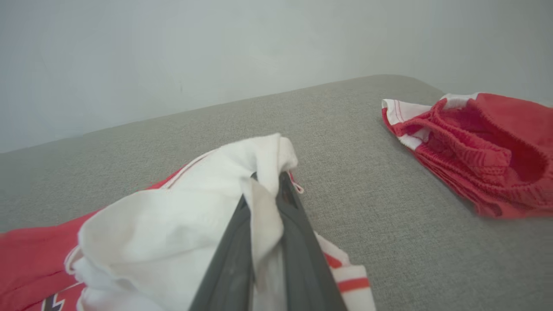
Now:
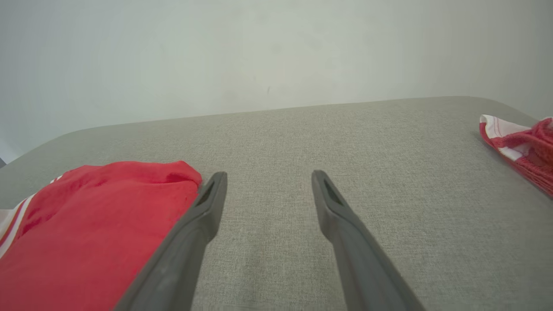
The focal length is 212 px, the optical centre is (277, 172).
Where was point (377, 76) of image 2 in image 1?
[297, 62]
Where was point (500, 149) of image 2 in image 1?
[399, 138]
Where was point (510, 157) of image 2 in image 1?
[410, 146]
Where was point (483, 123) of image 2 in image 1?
[384, 109]
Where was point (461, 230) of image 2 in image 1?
[352, 249]
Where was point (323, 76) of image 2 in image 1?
[241, 66]
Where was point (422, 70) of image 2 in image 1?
[340, 51]
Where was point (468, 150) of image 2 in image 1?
[371, 142]
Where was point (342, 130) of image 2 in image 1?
[245, 133]
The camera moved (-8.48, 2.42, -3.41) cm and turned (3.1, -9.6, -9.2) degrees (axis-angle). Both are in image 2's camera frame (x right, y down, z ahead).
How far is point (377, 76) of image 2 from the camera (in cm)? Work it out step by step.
In image 1: (297, 62)
Lens distortion: small
With the camera's turn undone = (297, 62) rotated by (-3.1, 9.6, 9.2) degrees = (349, 80)
Disparity in x = 349 - 377 = -28 px
Pixels from centre = 349 - 277 = 72 px
Depth = (focal length × move right - pixels from centre × move ahead) / disparity = (212 × (-8.48) - 72 × (-3.41)) / (-28) = (-1797.76 - (-245.52)) / (-28) = -1552.24 / (-28) = 55.4 cm
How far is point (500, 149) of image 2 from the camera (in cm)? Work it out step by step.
In image 1: (399, 138)
Lens distortion: too large to triangulate
Depth by eye ≈ 22.0 cm
